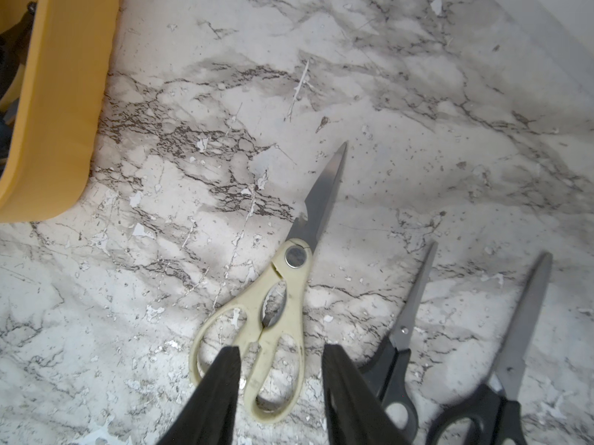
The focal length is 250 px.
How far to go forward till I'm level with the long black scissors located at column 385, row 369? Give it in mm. approximately 50 mm
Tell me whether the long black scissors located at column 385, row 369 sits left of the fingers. no
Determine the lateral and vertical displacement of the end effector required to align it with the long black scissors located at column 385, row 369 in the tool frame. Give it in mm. right 76 mm, down 76 mm
